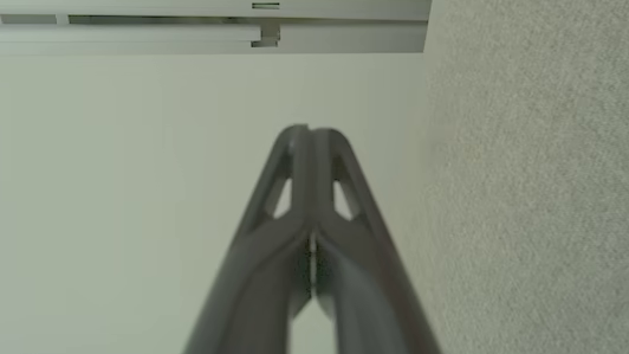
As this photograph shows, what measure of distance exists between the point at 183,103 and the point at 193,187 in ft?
0.442

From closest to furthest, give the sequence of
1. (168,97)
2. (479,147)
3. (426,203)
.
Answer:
(479,147), (426,203), (168,97)

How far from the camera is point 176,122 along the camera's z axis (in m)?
0.756

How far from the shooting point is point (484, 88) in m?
0.305

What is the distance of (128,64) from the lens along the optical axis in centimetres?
69.7

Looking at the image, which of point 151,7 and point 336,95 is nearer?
point 151,7

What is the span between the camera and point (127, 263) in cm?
88.9

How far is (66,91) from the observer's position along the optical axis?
0.707 meters

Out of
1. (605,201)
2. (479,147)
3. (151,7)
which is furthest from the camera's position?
(151,7)

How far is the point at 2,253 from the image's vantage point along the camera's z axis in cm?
85.3

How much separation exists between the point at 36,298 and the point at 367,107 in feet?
1.915

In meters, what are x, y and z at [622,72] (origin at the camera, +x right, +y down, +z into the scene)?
(0.103, -0.035, 0.196)

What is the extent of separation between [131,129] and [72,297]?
1.058 feet

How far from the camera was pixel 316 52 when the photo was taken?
718 mm

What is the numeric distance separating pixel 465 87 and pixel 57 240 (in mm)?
704

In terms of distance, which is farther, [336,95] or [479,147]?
[336,95]

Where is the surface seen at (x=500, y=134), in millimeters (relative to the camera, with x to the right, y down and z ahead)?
(90, -21, 287)

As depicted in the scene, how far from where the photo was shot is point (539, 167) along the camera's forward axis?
0.252 m

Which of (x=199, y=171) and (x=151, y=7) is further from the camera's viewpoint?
(x=199, y=171)

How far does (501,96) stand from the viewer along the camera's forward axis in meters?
0.285

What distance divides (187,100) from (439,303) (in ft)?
1.493

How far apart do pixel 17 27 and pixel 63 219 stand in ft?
0.952

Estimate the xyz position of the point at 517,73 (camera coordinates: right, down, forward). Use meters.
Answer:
(0.092, -0.047, 0.266)
